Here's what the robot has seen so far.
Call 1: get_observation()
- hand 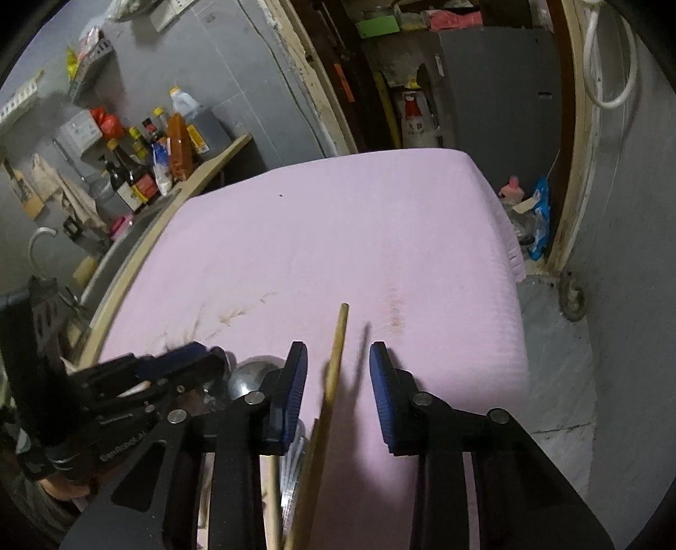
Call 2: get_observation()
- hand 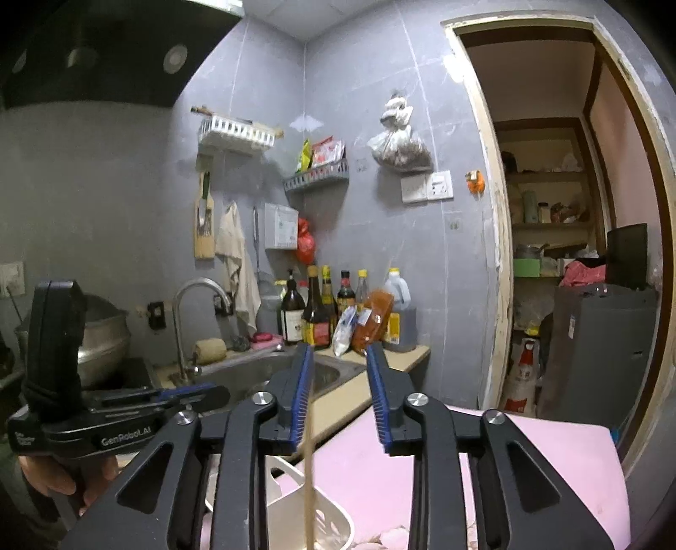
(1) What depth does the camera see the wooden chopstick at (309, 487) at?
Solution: 13.9 centimetres
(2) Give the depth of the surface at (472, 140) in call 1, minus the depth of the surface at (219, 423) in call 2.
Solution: 70.2 centimetres
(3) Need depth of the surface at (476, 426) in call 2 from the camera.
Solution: 6.5 centimetres
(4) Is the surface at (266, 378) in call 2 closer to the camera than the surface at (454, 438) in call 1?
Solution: no
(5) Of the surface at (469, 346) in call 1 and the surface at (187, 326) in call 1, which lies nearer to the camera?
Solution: the surface at (469, 346) in call 1
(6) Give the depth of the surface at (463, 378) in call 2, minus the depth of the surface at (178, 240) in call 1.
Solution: 37.1 centimetres
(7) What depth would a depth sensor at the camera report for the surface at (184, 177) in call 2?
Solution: 65.1 centimetres
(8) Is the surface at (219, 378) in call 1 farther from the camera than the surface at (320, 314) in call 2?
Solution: no
